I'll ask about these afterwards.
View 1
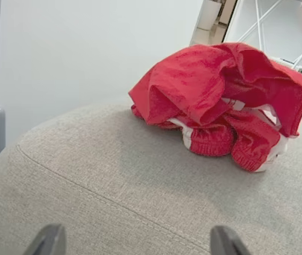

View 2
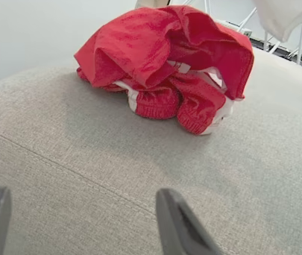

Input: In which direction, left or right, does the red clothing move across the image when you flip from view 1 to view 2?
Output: left
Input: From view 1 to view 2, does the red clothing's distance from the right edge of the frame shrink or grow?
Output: grow
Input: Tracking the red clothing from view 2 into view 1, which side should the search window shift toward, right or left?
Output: right
